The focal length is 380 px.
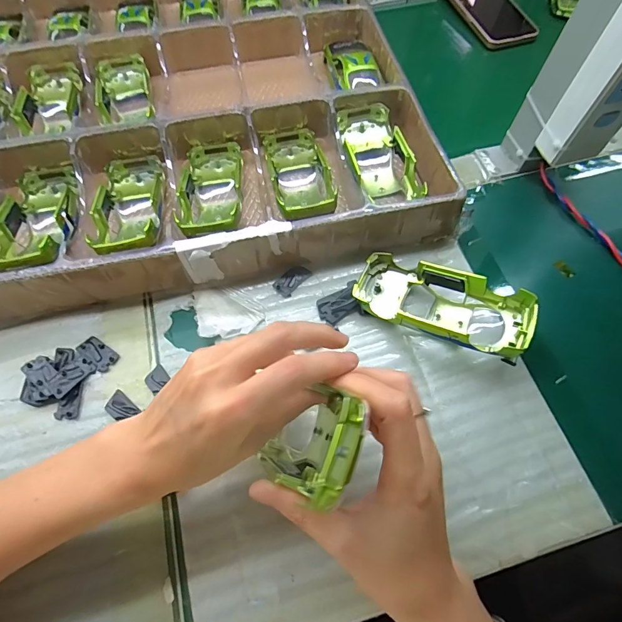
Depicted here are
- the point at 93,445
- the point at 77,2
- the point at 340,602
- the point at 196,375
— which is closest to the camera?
the point at 196,375

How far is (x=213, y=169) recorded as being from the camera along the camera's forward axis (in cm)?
39.0

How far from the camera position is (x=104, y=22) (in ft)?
1.606

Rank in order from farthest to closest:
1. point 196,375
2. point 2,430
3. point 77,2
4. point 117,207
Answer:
point 77,2, point 117,207, point 2,430, point 196,375

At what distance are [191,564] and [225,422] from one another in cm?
14.0

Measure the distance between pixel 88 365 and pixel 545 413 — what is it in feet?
1.162

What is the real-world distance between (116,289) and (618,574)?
1142 mm

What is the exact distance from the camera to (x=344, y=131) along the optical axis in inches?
15.29

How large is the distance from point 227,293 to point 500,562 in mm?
277

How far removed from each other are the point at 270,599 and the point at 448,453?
15.0cm

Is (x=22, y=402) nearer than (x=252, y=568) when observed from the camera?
No

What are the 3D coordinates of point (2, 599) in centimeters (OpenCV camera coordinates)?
(-19.2, 17.9, 23.6)

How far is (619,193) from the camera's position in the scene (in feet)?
1.294

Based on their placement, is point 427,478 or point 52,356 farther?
point 52,356

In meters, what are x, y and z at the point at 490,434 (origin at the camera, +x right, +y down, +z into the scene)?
(0.131, 0.090, 0.277)

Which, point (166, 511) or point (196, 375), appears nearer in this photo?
point (196, 375)

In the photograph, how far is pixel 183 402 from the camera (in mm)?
181

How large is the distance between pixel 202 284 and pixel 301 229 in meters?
0.101

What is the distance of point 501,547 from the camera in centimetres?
24.8

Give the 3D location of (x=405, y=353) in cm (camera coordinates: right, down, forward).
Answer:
(7.6, 3.5, 30.6)

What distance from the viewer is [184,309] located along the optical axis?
0.327m

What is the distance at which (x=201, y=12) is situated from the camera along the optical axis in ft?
1.510

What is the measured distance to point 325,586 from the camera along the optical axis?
0.789 feet
